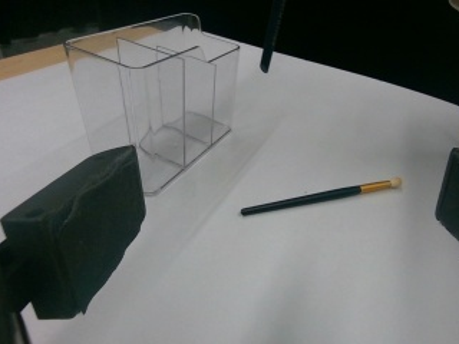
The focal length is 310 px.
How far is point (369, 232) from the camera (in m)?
0.24
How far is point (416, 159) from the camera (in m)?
0.34
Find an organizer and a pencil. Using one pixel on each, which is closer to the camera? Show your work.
Organizer: at (152, 68), depth ≈ 18.4 cm
Pencil: at (349, 191), depth ≈ 27.0 cm
Compare the depths: 18.4 < 27.0
Closer: organizer
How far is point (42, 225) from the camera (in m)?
0.06
